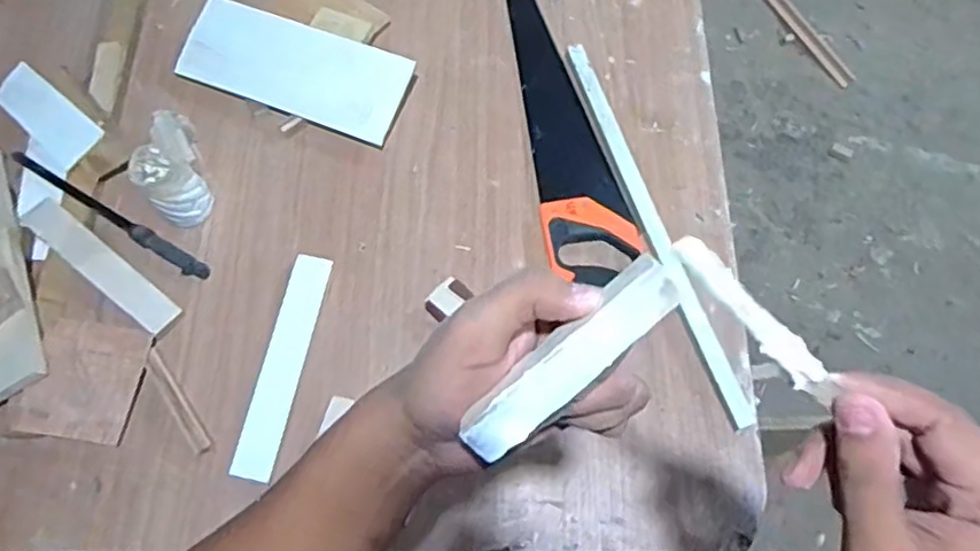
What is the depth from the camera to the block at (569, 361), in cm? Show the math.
Opposite edges: (471, 453), (665, 271)
Physical size across the line of sight ≈ 10.6 cm
Apparent size = √((665 - 471)² + (453 - 271)²) = 266 px
Focal length ≈ 710 px
Distance = focal length · physical size / apparent size = 710 · 10.6 / 266 = 28.3 cm
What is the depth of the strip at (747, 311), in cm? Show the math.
Opposite edges: (676, 241), (834, 398)
Physical size across the line of sight ≈ 8.6 cm
Apparent size = √((834 - 676)² + (398 - 241)²) = 223 px
Distance = focal length · physical size / apparent size = 710 · 8.6 / 223 = 27.4 cm
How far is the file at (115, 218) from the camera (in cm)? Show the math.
Opposite edges: (11, 153), (209, 278)
Physical size across the line of sight ≈ 29.2 cm
Apparent size = √((209 - 11)² + (278 - 153)²) = 234 px
Distance = focal length · physical size / apparent size = 710 · 29.2 / 234 = 88.6 cm
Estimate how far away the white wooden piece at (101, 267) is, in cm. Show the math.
Opposite edges: (33, 208), (169, 325)
Physical size across the line of sight ≈ 21.3 cm
Apparent size = √((169 - 33)² + (325 - 208)²) = 179 px
Distance = focal length · physical size / apparent size = 710 · 21.3 / 179 = 84.5 cm
